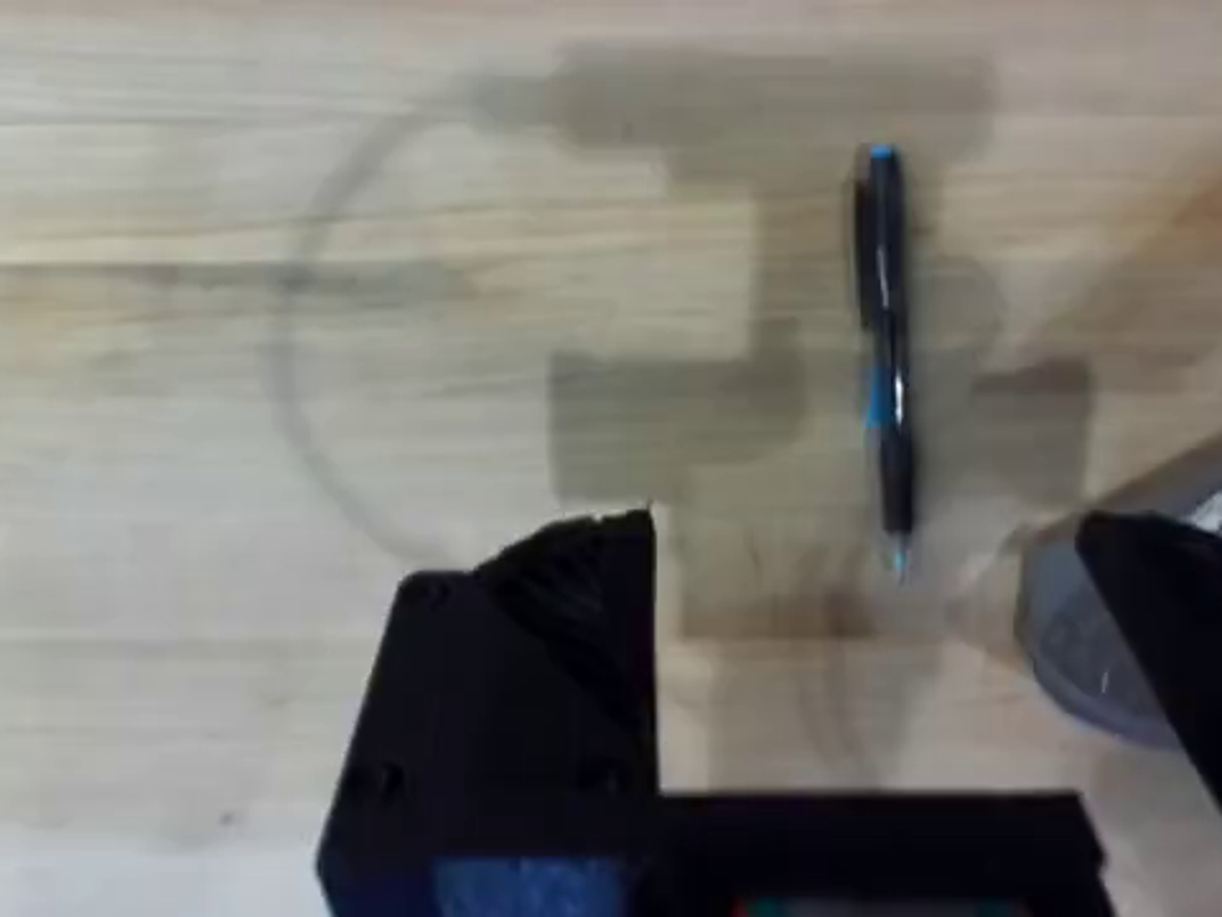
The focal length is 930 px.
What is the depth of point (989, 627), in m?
0.342
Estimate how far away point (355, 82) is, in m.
0.306
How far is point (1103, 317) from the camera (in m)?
0.318
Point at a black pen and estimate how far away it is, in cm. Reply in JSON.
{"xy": [879, 179], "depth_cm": 30.0}
